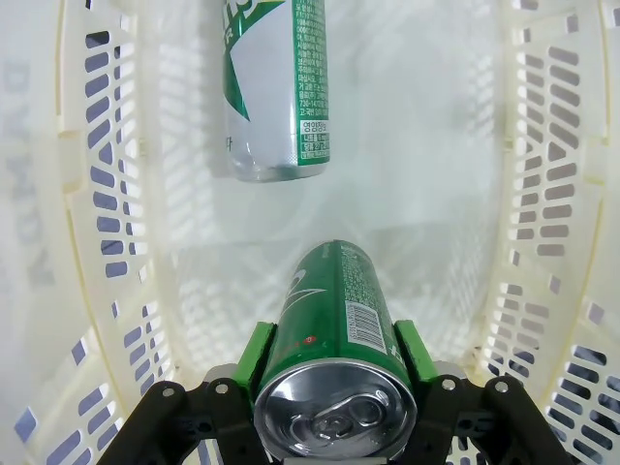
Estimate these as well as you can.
Can you see the green can? Yes or no? yes
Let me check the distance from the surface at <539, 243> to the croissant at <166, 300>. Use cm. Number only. not in the image
